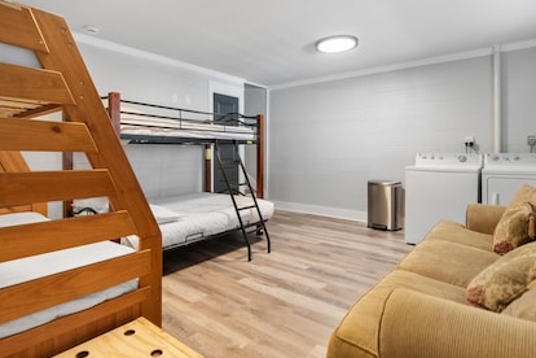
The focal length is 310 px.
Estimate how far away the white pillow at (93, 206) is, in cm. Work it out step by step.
Endpoints: (72, 207), (109, 204)
Actual size ~ 37.0 cm
Apparent size = sqrt((109 - 72)**2 + (207 - 204)**2) = 37 px
Depth = focal length * actual size / apparent size = 310 * 37.0 / 37 = 310.0 cm
